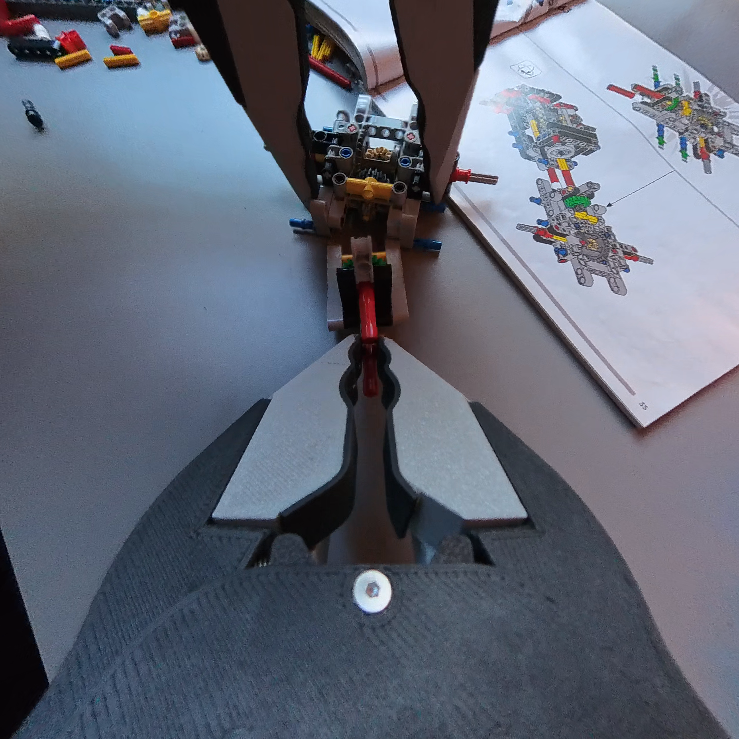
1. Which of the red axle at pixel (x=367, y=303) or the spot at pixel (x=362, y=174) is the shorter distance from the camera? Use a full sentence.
Comparing the red axle at pixel (x=367, y=303) and the spot at pixel (x=362, y=174), the smaller distance from the camera belongs to the red axle at pixel (x=367, y=303).
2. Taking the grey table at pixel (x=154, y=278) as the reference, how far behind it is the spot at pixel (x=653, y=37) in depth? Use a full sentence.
Behind the grey table at pixel (x=154, y=278), at a greater camera distance, sits the spot at pixel (x=653, y=37), by 0.045 meters.
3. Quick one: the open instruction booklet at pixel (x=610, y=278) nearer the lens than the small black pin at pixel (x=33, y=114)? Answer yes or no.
yes
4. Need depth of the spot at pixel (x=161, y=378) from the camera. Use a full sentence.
From where the picture was taken, the spot at pixel (x=161, y=378) is about 0.167 meters away.
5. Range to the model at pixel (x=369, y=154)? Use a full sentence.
Along the camera's viewing axis, the model at pixel (x=369, y=154) is 0.173 meters out.
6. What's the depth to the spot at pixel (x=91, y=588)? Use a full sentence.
The spot at pixel (x=91, y=588) lies at roughly 0.140 meters from the camera.
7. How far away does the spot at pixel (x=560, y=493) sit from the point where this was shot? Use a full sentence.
Relative to the camera, the spot at pixel (x=560, y=493) sits at a depth of 0.069 meters.
